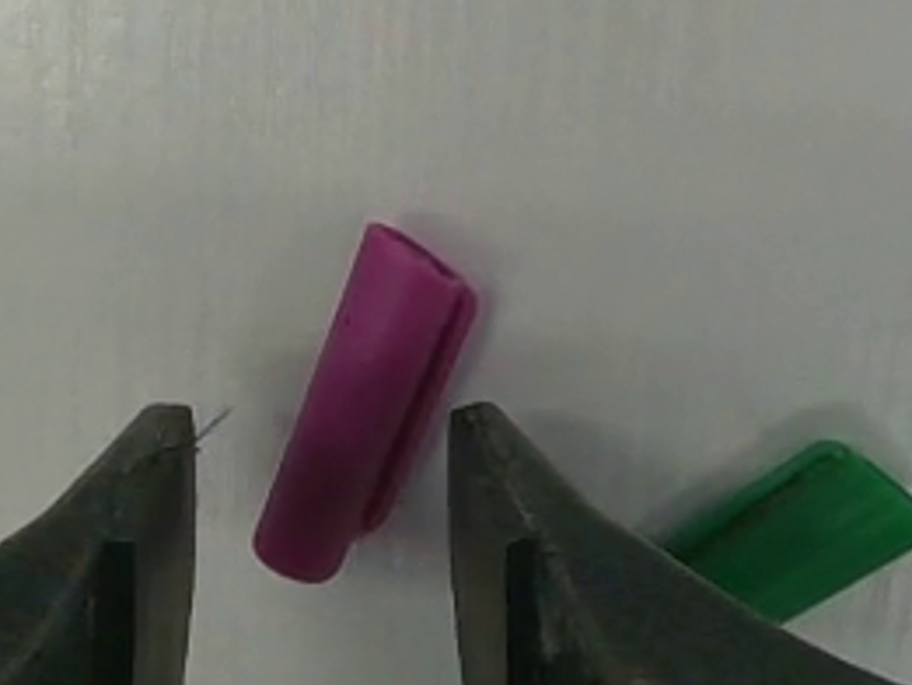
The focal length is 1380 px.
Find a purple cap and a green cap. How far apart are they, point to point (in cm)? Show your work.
Purple cap: pixel (361, 400), depth ≈ 15.3 cm
Green cap: pixel (794, 525), depth ≈ 14.8 cm
Gap in the image plane ≈ 4.8 cm
Depth gap = 15.3 - 14.8 = 0.5 cm
Distance = √(gap in the image plane² + depth gap²) = √(4.8² + 0.5²) = 4.8 cm
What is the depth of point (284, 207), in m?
0.157
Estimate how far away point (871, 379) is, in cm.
14.9
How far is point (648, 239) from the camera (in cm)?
15.0
